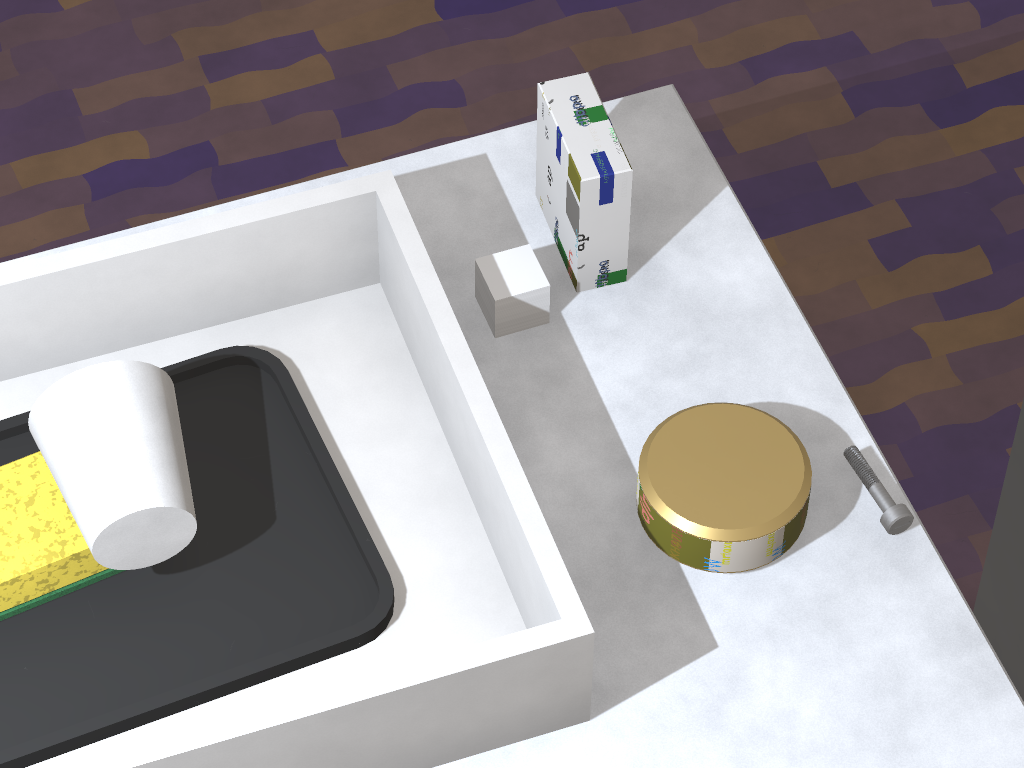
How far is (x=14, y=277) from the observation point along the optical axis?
141.7cm

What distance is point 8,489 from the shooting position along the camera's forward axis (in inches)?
54.39

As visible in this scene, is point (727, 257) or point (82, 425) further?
point (727, 257)

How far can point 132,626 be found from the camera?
53.98 inches

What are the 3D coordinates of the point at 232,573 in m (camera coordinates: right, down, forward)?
(-0.136, 0.092, 1.391)

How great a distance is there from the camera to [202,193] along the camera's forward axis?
252.9cm

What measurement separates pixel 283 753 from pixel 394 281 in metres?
0.295

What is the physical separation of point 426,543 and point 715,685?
160 millimetres

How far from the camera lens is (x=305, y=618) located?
4.510ft

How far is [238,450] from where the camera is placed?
143.7cm

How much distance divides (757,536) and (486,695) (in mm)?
166

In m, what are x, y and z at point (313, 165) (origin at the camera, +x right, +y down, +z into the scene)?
(-0.177, -0.195, 2.551)

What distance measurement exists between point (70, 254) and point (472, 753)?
32.5 centimetres

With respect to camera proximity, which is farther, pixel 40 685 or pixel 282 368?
pixel 282 368

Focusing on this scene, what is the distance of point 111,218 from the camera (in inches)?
98.83

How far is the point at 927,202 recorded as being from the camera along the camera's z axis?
252.8cm

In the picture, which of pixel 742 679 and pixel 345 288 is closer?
pixel 742 679
